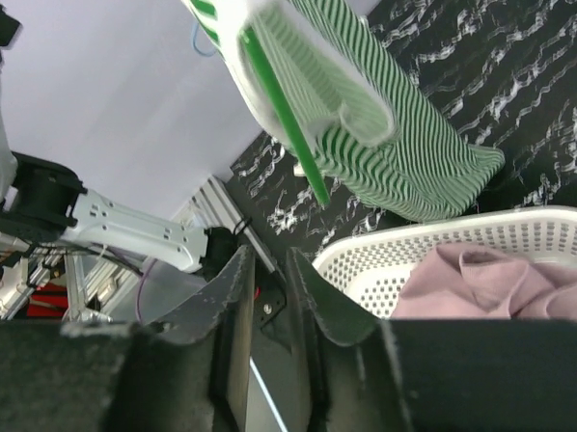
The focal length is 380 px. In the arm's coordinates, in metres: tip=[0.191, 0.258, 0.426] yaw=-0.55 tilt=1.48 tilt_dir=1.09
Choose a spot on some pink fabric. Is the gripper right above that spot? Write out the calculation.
Pink fabric: at (462, 282)
Spot straight below the gripper: (485, 382)
Gap right in the image ≈ 0.017 m, after correcting for the viewing angle (in raw pixels, the point is left of the landing spot)
Gap up in the image ≈ 0.095 m
Image right, in the arm's axes = (cos(yaw), sin(yaw)) = (cos(-0.55), sin(-0.55)) = (0.853, -0.523)
Image up, in the arm's axes = (-sin(yaw), cos(yaw)) = (0.523, 0.853)
Move = gap right × image right + gap up × image up = 0.017 × (0.853, -0.523) + 0.095 × (0.523, 0.853) = (0.064, 0.072) m
Target = tip + move = (0.191, 0.258) + (0.064, 0.072) = (0.255, 0.330) m
Length of the move = √(0.064² + 0.072²) = 0.096 m
Lined up (within 0.02 m)? 0.096 ≥ 0.02, so no
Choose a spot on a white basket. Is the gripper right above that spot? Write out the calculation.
White basket: at (370, 267)
Spot straight below the gripper: (485, 382)
Gap right in the image ≈ -0.108 m
Gap up in the image ≈ 0.165 m
Image right, in the arm's axes = (cos(yaw), sin(yaw)) = (cos(-0.55), sin(-0.55)) = (0.853, -0.523)
Image up, in the arm's axes = (-sin(yaw), cos(yaw)) = (0.523, 0.853)
Move = gap right × image right + gap up × image up = -0.108 × (0.853, -0.523) + 0.165 × (0.523, 0.853) = (-0.006, 0.197) m
Target = tip + move = (0.191, 0.258) + (-0.006, 0.197) = (0.185, 0.455) m
Length of the move = √((-0.006)² + 0.197²) = 0.197 m
Lined up (within 0.02 m)? 0.197 ≥ 0.02, so no
